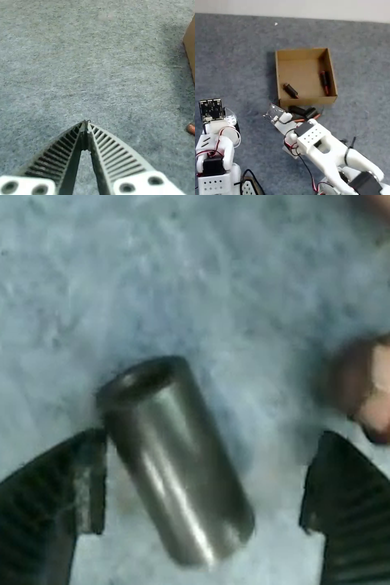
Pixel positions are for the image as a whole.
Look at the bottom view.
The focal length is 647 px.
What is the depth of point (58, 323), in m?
0.12
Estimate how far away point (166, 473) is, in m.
0.11
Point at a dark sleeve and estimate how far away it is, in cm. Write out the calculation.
Location: (176, 458)
Edges: (133, 367), (221, 561)
Apparent size = sqrt((221 - 133)^2 + (561 - 367)^2) = 213 px
Real size: about 3.7 cm
Distance from the camera = focal length * real size / apparent size = 647 * 3.7 / 213 = 11.2 cm
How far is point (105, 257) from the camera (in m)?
0.11
